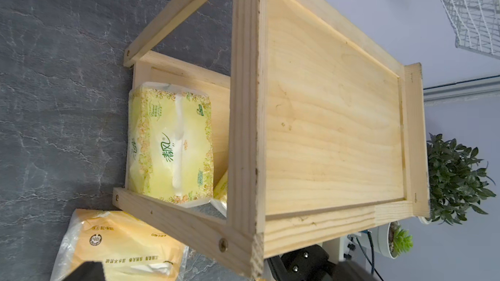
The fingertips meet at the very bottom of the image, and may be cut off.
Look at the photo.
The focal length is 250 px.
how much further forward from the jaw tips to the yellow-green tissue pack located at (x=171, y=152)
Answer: about 6.9in
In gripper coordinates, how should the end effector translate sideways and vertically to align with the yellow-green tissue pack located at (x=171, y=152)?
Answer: left by 1.9in, down by 2.0in
